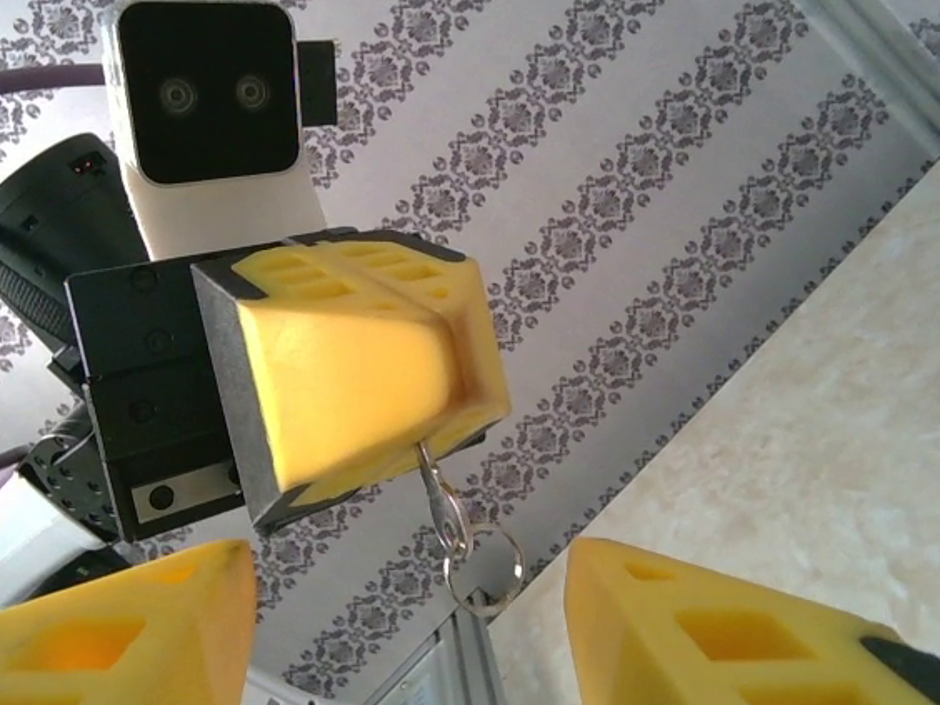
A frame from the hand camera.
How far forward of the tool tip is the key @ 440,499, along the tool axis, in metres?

0.030 m

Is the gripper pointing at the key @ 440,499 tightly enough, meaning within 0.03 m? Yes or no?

yes

